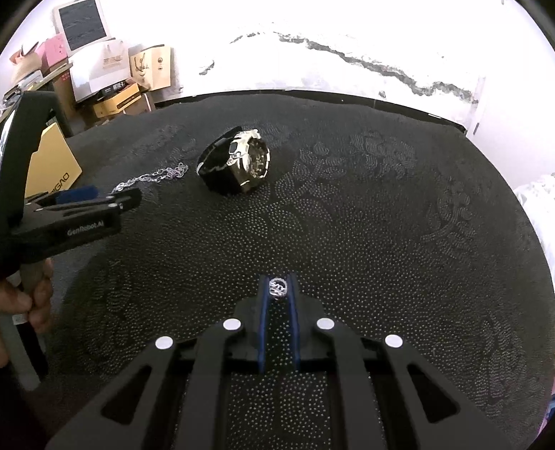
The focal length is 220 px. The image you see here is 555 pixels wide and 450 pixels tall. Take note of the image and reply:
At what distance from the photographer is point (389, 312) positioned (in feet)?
0.408

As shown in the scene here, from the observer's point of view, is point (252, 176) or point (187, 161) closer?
point (252, 176)

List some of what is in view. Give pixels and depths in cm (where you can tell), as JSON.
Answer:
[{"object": "small ornate silver ring", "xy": [278, 287]}, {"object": "monitor", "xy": [82, 23]}, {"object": "watch", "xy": [238, 162], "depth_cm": 16.5}, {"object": "black patterned cloth", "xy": [384, 208], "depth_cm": 17.9}, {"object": "chain", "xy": [152, 177]}]

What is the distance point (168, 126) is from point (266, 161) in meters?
0.221

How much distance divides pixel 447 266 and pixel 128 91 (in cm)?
159.8

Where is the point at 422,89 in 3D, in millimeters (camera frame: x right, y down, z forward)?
(1003, -946, 1053)

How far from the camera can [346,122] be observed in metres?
0.279

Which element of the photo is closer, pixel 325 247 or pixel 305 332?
pixel 305 332

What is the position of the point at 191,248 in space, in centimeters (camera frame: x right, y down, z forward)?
(-6.7, 1.8, 16.1)

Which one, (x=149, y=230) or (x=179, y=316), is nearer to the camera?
(x=179, y=316)

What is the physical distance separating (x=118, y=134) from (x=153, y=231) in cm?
32.0

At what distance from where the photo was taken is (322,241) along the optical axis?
0.527ft

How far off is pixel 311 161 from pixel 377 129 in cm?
13.7

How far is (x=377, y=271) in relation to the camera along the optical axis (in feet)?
0.470

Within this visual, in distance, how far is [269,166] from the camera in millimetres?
217

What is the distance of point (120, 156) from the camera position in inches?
10.31

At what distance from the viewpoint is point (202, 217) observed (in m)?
0.180

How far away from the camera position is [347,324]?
0.122 meters
